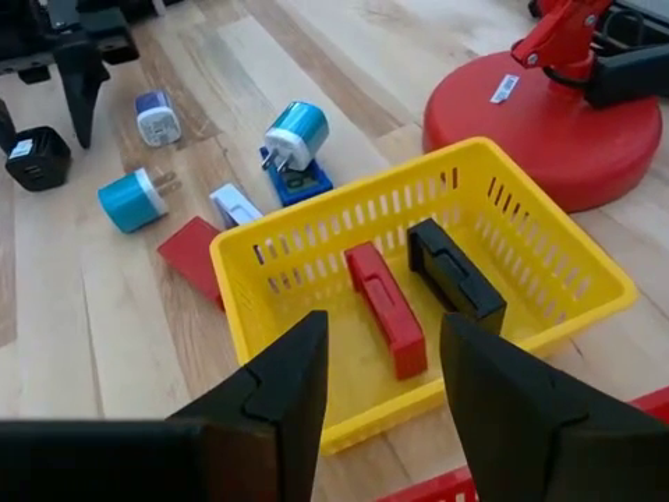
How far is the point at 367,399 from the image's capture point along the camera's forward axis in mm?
217

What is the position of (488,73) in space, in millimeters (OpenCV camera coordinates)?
(111, -128, 323)

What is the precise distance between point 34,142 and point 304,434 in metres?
0.372

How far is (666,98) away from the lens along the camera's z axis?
316 millimetres

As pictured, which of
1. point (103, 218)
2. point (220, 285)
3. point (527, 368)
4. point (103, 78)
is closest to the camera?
point (527, 368)

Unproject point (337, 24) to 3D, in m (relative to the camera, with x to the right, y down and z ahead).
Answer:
(0.004, -0.230, 0.459)

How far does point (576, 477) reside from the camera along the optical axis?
0.054 meters

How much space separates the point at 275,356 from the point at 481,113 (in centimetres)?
26.6

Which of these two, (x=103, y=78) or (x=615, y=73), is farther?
(x=103, y=78)

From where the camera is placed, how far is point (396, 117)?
351mm

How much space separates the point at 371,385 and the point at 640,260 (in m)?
0.162

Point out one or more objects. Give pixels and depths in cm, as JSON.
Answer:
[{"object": "red flat block", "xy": [383, 307], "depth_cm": 20.8}, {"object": "teal round adapter", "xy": [297, 135], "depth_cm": 28.9}, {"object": "black flat block", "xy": [456, 279], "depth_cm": 21.2}]

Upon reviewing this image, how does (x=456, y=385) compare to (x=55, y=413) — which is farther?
(x=55, y=413)

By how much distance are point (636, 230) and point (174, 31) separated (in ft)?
1.617

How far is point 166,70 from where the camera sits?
0.457 meters

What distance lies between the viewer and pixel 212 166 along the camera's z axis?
35.0cm

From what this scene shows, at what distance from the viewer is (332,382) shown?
22.5 cm

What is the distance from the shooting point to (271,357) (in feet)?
0.260
